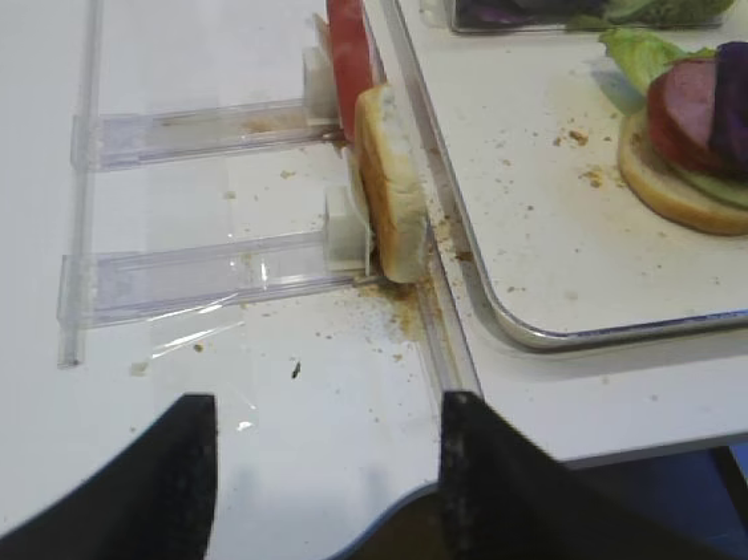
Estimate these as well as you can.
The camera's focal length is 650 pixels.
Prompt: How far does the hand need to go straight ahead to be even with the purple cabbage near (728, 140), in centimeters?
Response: Roughly 20.5 cm.

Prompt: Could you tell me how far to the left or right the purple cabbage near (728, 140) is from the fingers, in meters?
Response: 0.189 m to the right.

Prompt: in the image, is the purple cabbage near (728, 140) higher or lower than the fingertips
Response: Higher.

